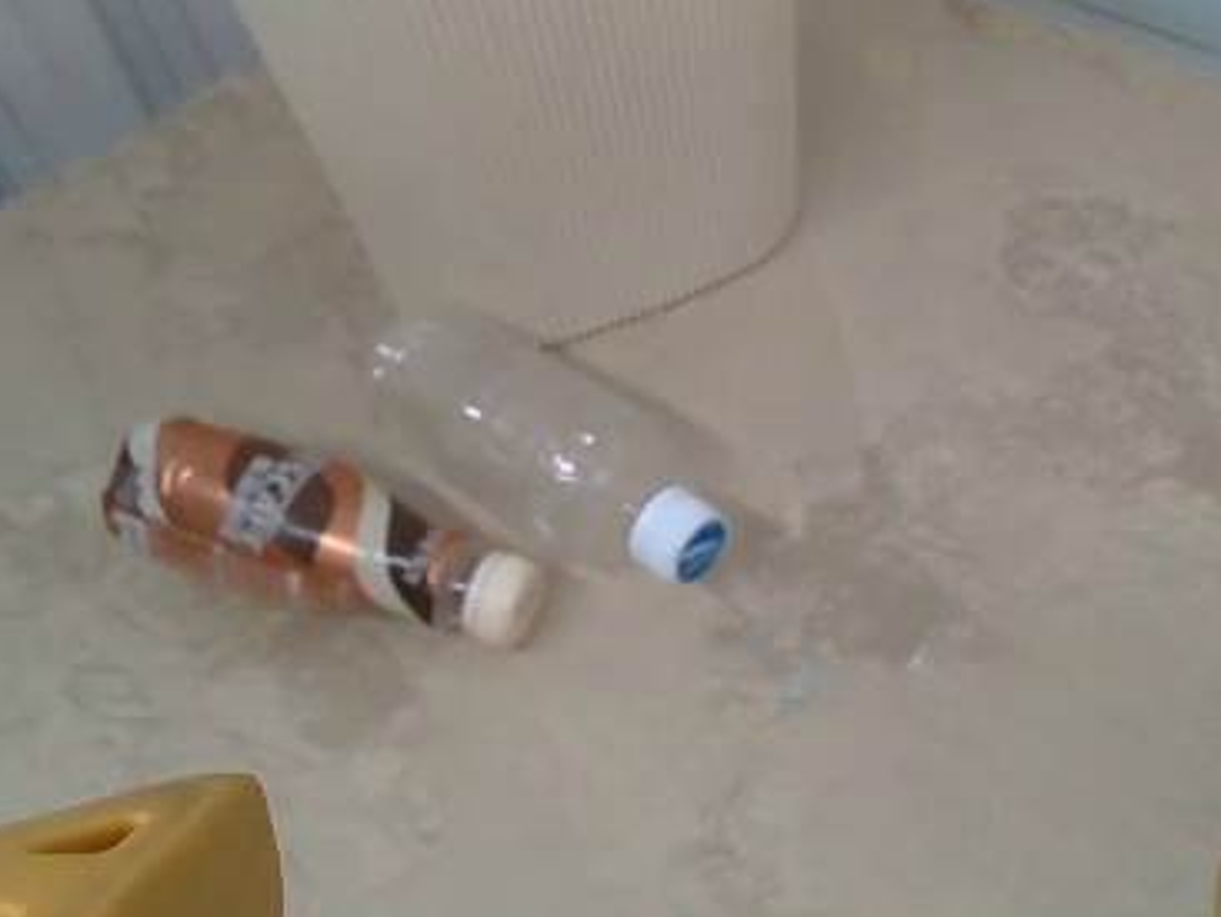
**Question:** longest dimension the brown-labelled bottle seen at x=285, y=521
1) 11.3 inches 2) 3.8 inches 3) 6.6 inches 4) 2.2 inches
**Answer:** 3

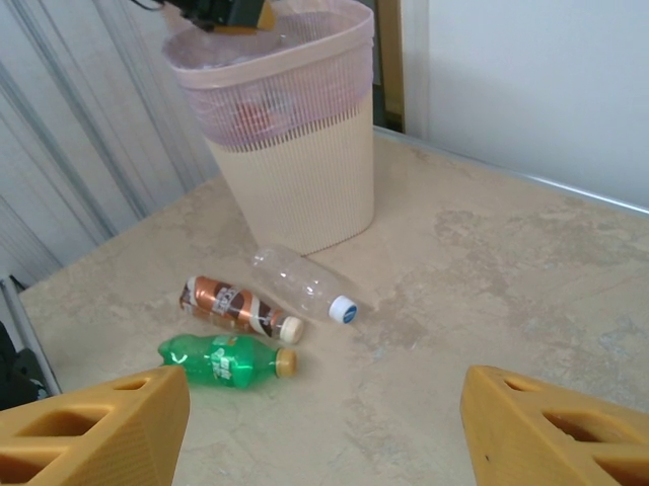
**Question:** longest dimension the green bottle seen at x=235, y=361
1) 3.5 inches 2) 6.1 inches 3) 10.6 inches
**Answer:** 2

